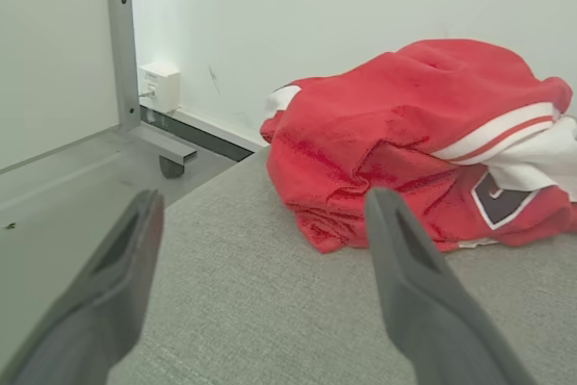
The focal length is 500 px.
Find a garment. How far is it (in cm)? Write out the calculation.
Position in the image: (436, 124)
Edges: (271, 176), (576, 125)
Span in the image = √((576 - 271)² + (176 - 125)²) = 309 px
True span ≈ 18.3 cm
Depth = focal length × true span / span in the image = 500 × 18.3 / 309 = 29.6 cm
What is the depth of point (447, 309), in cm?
7.3
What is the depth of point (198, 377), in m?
0.257
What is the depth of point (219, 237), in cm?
33.8
